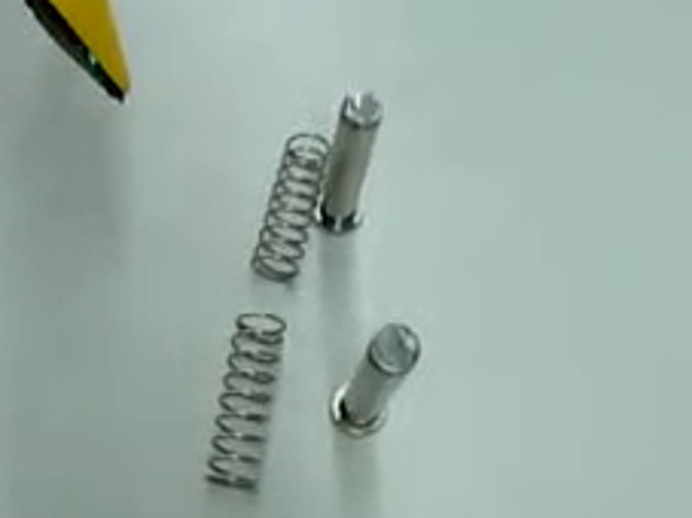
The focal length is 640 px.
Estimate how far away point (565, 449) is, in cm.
20.1
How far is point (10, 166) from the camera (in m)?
0.211
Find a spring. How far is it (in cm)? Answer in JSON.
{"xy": [245, 412], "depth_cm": 19.2}
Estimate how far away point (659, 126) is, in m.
0.260
